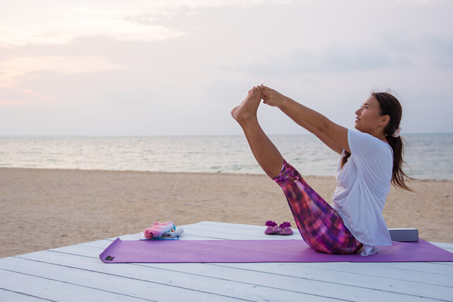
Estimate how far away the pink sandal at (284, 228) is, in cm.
320.7
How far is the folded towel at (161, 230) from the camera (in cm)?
303.1
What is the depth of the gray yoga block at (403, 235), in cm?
296.3
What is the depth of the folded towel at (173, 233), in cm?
306.6
